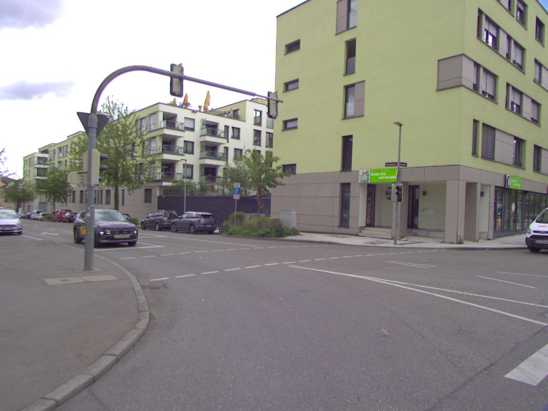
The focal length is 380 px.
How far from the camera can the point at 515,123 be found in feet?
82.8

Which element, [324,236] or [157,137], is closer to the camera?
[324,236]

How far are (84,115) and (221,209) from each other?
2615 centimetres

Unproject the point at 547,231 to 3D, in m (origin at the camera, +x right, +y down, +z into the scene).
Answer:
(11.32, 1.03, 16.43)

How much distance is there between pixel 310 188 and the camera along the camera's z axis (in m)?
27.5

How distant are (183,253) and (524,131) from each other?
2455cm

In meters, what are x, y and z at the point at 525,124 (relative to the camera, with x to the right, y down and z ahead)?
(16.72, -5.19, 26.45)

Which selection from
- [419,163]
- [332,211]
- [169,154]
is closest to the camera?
[419,163]

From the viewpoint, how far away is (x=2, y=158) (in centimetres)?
3480

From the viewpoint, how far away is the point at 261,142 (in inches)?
2235

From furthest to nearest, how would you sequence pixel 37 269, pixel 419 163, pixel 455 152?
pixel 419 163
pixel 455 152
pixel 37 269

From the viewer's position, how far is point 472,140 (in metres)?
21.0

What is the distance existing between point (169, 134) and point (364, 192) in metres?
28.5

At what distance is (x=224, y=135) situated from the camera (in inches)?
2054

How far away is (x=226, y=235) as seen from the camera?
81.0 ft

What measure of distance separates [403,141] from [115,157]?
92.5 feet

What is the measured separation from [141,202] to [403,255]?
40525mm

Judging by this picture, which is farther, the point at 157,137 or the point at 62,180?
the point at 62,180

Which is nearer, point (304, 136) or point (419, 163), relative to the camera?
point (419, 163)

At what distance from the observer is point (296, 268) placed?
404 inches

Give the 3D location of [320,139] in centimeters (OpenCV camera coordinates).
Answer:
(323, -442, 2698)

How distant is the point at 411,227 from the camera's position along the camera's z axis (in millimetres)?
25676

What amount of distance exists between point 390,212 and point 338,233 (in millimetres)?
3790
